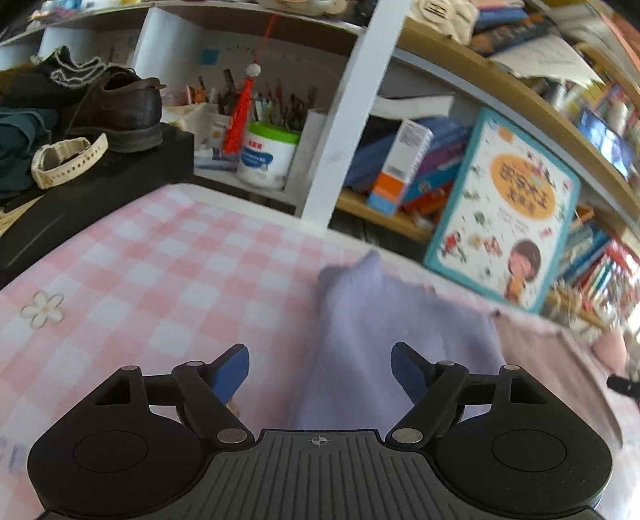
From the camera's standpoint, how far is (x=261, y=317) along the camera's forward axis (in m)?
0.229

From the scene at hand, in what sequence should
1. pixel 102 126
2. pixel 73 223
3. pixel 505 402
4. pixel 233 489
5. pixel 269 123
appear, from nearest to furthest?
pixel 233 489, pixel 505 402, pixel 73 223, pixel 102 126, pixel 269 123

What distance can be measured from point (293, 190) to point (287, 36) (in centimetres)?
36.1

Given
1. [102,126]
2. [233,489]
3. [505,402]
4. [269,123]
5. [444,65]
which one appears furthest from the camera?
[269,123]

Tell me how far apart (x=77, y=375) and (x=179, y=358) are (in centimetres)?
7.0

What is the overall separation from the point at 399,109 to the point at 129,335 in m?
0.424

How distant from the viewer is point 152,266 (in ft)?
0.752

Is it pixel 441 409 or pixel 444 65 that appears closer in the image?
pixel 441 409

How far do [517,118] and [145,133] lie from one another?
24.04 inches

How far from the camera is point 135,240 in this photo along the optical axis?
0.248m

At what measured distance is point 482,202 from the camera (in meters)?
0.403

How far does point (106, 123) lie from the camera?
0.262 m

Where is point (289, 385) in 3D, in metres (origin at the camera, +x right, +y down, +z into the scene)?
(-0.020, 0.071, 0.184)

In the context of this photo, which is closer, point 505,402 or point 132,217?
point 505,402

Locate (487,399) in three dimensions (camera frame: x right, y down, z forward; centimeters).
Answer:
(5.2, 3.9, 7.7)

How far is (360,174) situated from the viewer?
470 mm

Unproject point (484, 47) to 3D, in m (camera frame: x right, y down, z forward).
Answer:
(0.263, -0.369, 0.320)

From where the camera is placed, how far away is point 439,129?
0.425 metres

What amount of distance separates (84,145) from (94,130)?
3.9cm

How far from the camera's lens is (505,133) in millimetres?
381

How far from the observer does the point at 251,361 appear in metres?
0.190

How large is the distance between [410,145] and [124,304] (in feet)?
1.295
